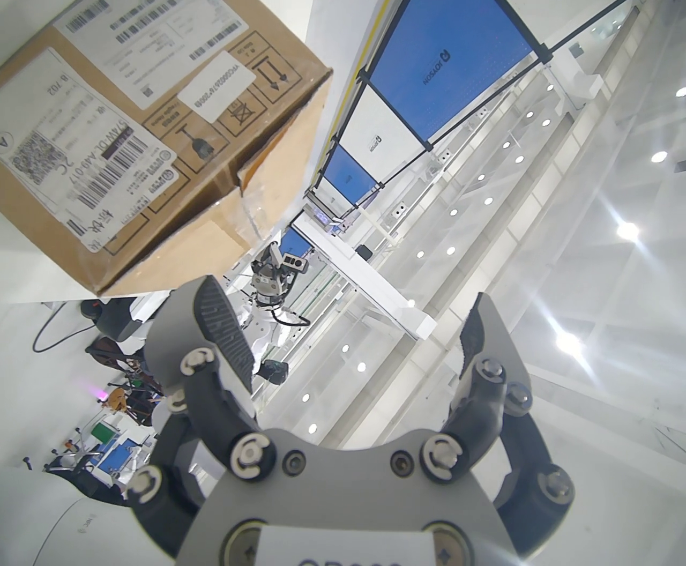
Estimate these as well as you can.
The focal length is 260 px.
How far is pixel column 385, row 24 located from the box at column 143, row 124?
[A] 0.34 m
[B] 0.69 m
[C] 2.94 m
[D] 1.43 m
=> C
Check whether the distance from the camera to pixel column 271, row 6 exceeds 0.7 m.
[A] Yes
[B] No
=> B
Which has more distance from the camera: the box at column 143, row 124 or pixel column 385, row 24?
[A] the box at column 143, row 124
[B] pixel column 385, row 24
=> B
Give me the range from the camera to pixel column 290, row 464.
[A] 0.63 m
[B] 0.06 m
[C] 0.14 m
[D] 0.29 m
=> B
